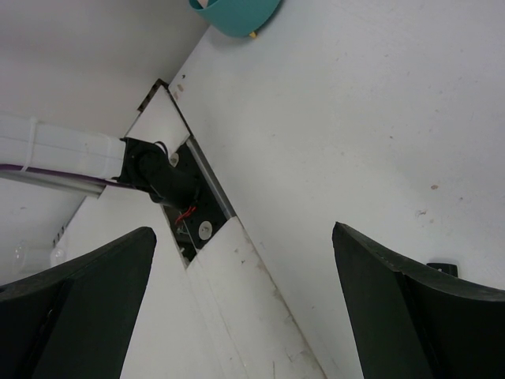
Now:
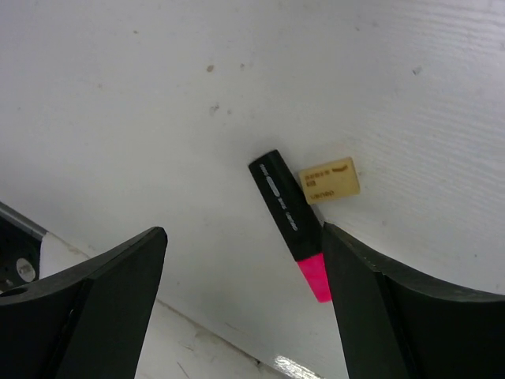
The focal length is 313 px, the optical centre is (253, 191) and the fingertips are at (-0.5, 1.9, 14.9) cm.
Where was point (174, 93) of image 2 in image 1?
[396, 187]
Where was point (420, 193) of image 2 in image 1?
out of view
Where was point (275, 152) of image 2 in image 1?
[454, 267]
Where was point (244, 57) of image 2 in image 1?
[466, 194]
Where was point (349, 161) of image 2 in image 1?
out of view
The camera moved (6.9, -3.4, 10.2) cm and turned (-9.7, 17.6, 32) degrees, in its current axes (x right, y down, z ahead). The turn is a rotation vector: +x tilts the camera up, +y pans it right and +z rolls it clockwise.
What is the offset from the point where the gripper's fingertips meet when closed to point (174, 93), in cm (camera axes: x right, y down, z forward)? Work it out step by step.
In image 1: (396, 187)
Lens distortion: small
Without the rotation = (396, 187) rotated by (9.7, -17.6, -32) degrees = (262, 91)
Parallax in x = 262 - 174 = 88 px
Pixels from centre = 262 - 253 = 9 px
Depth = (focal length * move right - pixels from centre * move ahead) / parallax = (313 * 6.9 - 9 * 10.2) / 88 = (2159.7 - 91.8) / 88 = 2067.9 / 88 = 23.5 cm
Right of the camera = (x - centre x) * depth / focal length = (174 - 253) * 23.5 / 313 = -5.9 cm
Down from the camera = (y - centre y) * depth / focal length = (93 - 191) * 23.5 / 313 = -7.4 cm
Offset = (right, down, depth) - fingertips = (-5.9, -7.4, 23.5) - (-0.5, 1.9, 14.9) = (-5.4, -9.3, 8.6) cm
If I closed now, would that point be between the fingertips? no
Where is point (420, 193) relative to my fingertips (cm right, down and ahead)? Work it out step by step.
In image 1: out of view, so can't triangulate
Depth by eye: about 18.3 cm
Right of the camera = (x - centre x) * depth / focal length = (420 - 253) * 18.3 / 313 = 9.8 cm
Down from the camera = (y - centre y) * depth / focal length = (193 - 191) * 18.3 / 313 = 0.1 cm
Offset = (right, down, depth) - fingertips = (9.8, 0.1, 18.3) - (-0.5, 1.9, 14.9) = (10.3, -1.8, 3.4) cm
If I closed now, would that point be between the fingertips? no
